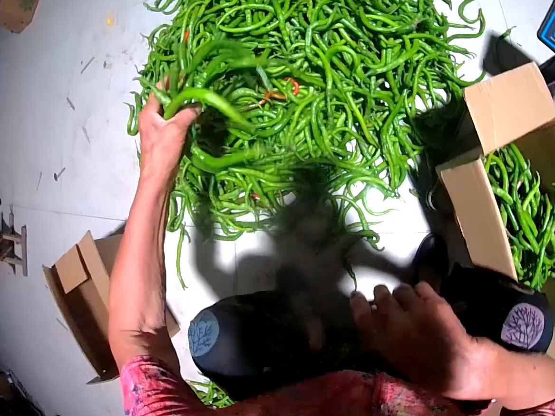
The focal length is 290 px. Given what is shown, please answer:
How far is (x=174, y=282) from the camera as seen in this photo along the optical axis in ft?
2.673

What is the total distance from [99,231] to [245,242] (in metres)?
0.593

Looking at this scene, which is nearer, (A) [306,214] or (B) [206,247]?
(A) [306,214]

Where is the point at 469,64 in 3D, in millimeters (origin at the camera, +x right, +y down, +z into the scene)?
(515, -383, 593)

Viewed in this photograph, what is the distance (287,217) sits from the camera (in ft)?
2.304

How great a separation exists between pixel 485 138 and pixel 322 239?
445 mm

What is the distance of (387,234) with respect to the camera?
2.248 ft

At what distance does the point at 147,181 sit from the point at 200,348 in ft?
0.707

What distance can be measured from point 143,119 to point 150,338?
10.89 inches

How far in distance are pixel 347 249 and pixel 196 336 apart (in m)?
0.456

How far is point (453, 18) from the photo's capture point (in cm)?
59.0

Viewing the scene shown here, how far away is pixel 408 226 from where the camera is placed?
68.8 cm

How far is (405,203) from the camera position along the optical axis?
0.684 meters

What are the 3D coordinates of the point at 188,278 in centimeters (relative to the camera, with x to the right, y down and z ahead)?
(-26.1, 20.8, 81.3)

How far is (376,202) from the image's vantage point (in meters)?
0.691

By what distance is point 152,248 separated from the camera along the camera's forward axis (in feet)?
1.143

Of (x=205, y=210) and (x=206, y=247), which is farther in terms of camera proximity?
(x=206, y=247)

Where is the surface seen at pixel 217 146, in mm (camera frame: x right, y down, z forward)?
(-134, -133, 630)

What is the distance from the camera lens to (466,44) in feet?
1.944

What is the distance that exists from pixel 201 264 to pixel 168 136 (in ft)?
1.768
